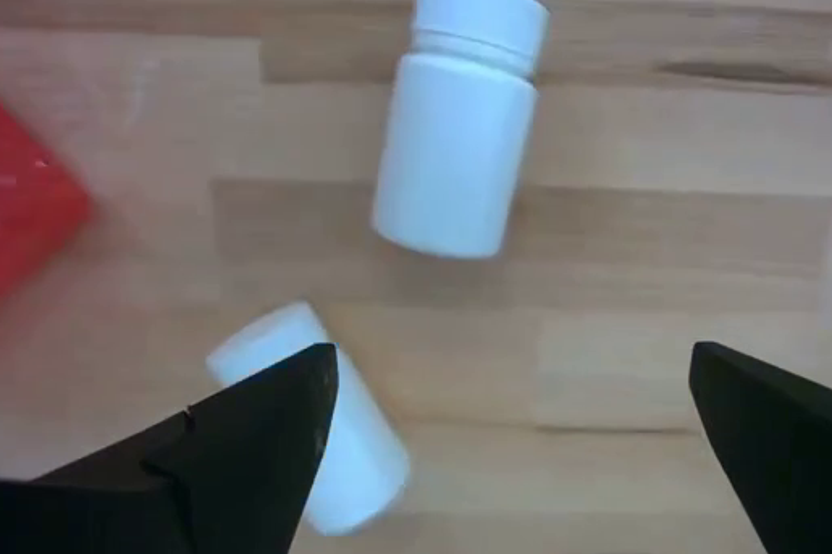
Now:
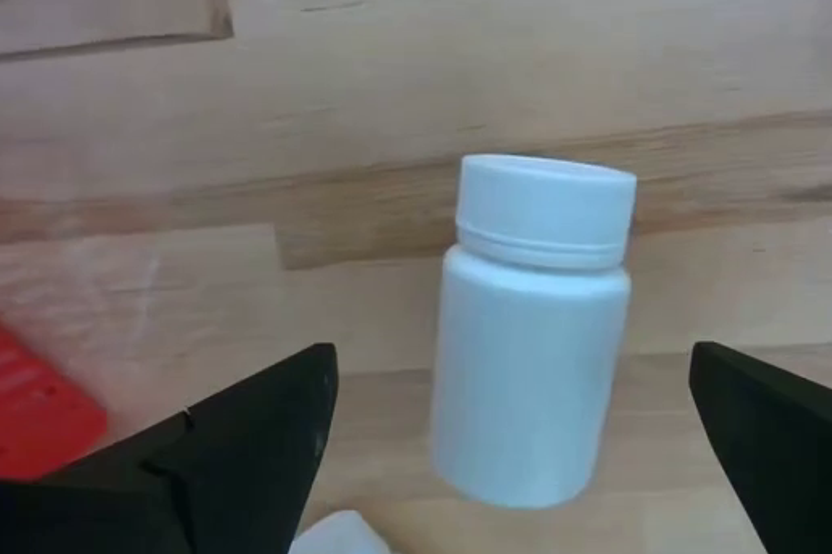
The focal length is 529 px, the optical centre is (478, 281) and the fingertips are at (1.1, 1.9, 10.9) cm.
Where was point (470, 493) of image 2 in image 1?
[408, 242]
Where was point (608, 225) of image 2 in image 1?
[526, 34]
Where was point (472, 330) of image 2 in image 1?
[418, 106]
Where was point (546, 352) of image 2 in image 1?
[473, 126]
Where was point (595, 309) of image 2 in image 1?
[510, 99]
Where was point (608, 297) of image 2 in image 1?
[523, 93]
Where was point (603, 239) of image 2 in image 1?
[522, 45]
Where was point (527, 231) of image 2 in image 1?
[467, 28]
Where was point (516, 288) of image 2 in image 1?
[459, 71]
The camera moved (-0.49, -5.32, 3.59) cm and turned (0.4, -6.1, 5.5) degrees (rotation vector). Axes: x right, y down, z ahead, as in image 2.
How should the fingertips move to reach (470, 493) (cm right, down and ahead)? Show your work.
Match in image 1: (408, 242)
Lens distortion: small
Without the rotation = (408, 242) rotated by (-0.4, 6.1, -5.5) degrees = (461, 250)
Disparity in y = 250 − 493 = -243 px
Pixels from centre = 250 − 281 = -31 px
Depth = (focal length × move down − pixels from centre × move ahead) ÷ disparity = (529 × (-5.32) − (-31) × 3.59) ÷ (-243) = (-2814.28 − (-111.29)) ÷ (-243) = -2702.99 ÷ (-243) = 11.1 cm
Right of the camera = (x − centre x) × depth ÷ focal length = (470 − 478) × 11.1 ÷ 529 = -0.2 cm
Down from the camera = (y − centre y) × depth ÷ focal length = (493 − 281) × 11.1 ÷ 529 = 4.4 cm
Offset = (right, down, depth) − fingertips = (-0.2, 4.4, 11.1) − (1.1, 1.9, 10.9) = (-1.3, 2.5, 0.2) cm
Between the fingers? no
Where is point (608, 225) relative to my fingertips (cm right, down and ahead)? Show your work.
Match in image 1: (526, 34)
Lens distortion: small
Without the rotation = (526, 34) rotated by (-0.4, 6.1, -5.5) degrees = (559, 29)
Disparity in y = 29 − 225 = -196 px
Pixels from centre = 29 − 281 = -252 px
Depth = (focal length × move down − pixels from centre × move ahead) ÷ disparity = (529 × (-5.32) − (-252) × 3.59) ÷ (-196) = (-2814.28 − (-904.68)) ÷ (-196) = -1909.6 ÷ (-196) = 9.7 cm
Right of the camera = (x − centre x) × depth ÷ focal length = (608 − 478) × 9.7 ÷ 529 = 2.4 cm
Down from the camera = (y − centre y) × depth ÷ focal length = (225 − 281) × 9.7 ÷ 529 = -1.0 cm
Offset = (right, down, depth) − fingertips = (2.4, -1.0, 9.7) − (1.1, 1.9, 10.9) = (1.3, -2.9, -1.2) cm
Between the fingers? no
